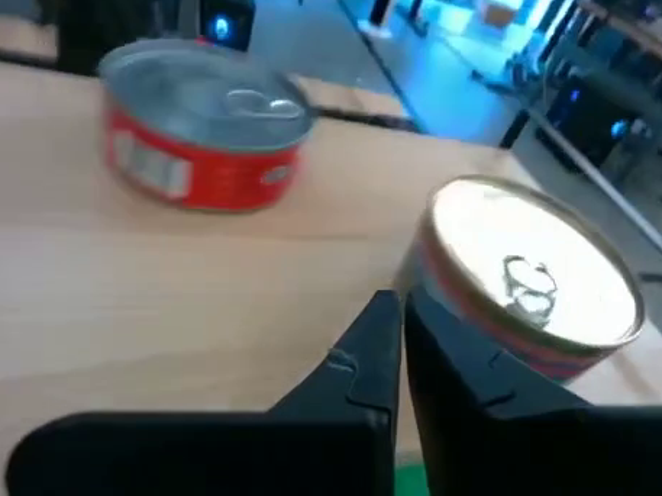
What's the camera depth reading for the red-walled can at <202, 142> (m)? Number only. 0.166
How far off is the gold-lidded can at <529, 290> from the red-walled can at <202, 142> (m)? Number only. 0.123
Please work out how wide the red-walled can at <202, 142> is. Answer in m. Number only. 0.072
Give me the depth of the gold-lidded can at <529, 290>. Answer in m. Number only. 0.154
